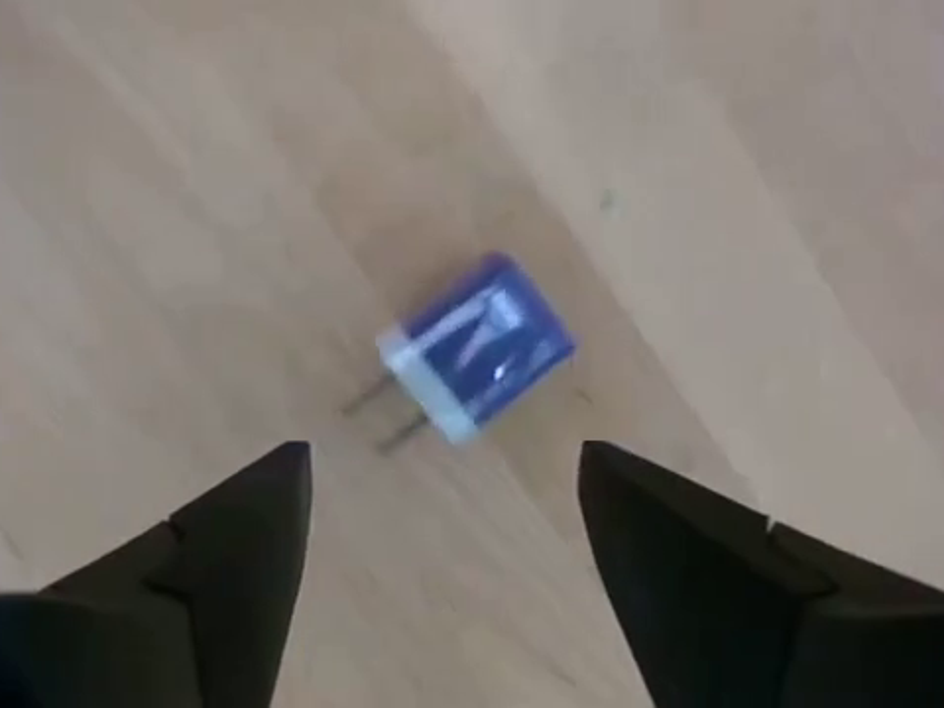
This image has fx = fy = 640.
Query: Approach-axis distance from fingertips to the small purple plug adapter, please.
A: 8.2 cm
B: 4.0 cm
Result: B
